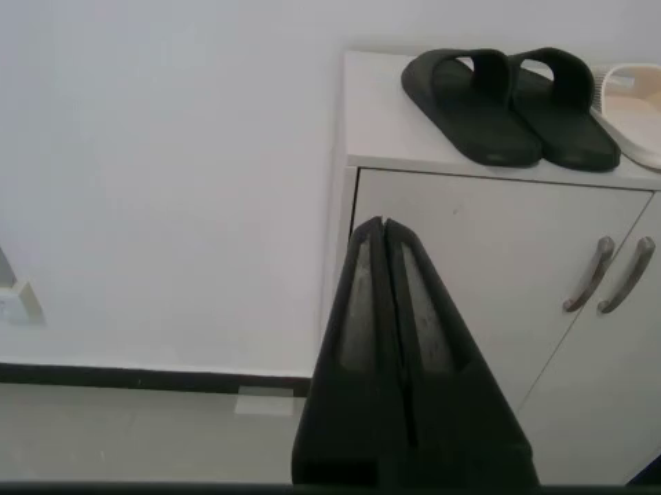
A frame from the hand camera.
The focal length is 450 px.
Prompt: The point at (x=189, y=461) and the point at (x=245, y=85): which is further from the camera?
Response: the point at (x=189, y=461)

Prompt: The point at (x=128, y=358) and the point at (x=625, y=109): which is further from the camera?
Response: the point at (x=128, y=358)

Prompt: The point at (x=584, y=222) and the point at (x=36, y=217): which is further from the camera?
Response: the point at (x=36, y=217)

Prompt: What's the z-distance of the point at (x=650, y=200) from the camera?
Response: about 317 millimetres

Prompt: how far is it the point at (x=245, y=85) to the point at (x=650, y=200)
Response: about 414 millimetres

